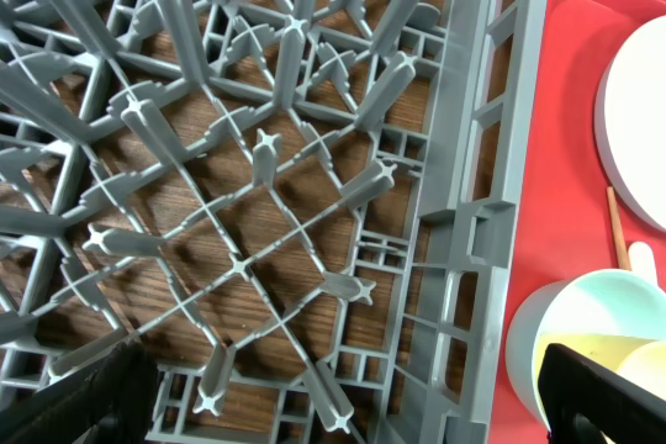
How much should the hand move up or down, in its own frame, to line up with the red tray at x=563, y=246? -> down by 0.073 m
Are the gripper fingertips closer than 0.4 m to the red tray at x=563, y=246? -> yes
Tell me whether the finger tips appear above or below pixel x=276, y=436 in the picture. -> above
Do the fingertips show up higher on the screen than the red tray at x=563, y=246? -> no
